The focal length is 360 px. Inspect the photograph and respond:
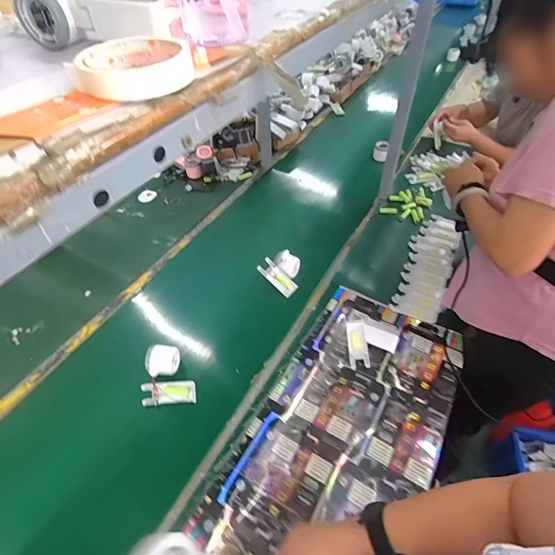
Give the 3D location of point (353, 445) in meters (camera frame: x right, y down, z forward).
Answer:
(0.135, 0.298, 0.642)

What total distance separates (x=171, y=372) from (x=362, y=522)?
470 millimetres

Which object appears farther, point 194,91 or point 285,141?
point 285,141

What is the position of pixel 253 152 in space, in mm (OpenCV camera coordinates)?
(-82, -429, 1242)

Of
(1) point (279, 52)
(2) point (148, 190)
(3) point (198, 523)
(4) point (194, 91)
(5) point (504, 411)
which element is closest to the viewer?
(4) point (194, 91)

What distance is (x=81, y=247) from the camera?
3.326ft

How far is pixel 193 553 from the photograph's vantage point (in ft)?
1.198

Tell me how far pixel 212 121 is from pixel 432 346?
2.130 ft

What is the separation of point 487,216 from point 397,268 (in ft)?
0.900

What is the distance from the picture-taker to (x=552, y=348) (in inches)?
24.93

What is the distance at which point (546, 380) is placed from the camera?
2.240ft

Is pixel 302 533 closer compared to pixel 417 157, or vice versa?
pixel 302 533

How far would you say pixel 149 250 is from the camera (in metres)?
1.035

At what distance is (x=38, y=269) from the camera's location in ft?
3.109

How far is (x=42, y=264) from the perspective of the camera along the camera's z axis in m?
0.958

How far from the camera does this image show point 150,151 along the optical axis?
294mm

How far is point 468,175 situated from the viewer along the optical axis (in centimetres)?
77.4

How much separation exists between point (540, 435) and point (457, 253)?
0.705m

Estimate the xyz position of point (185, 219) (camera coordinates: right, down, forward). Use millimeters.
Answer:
(-280, -178, 1102)

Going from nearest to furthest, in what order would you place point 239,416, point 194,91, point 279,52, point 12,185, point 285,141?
point 12,185 → point 194,91 → point 279,52 → point 239,416 → point 285,141

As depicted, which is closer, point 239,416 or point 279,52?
point 279,52

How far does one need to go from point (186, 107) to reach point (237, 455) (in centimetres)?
56.3

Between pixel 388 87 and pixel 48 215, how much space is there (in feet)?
7.768
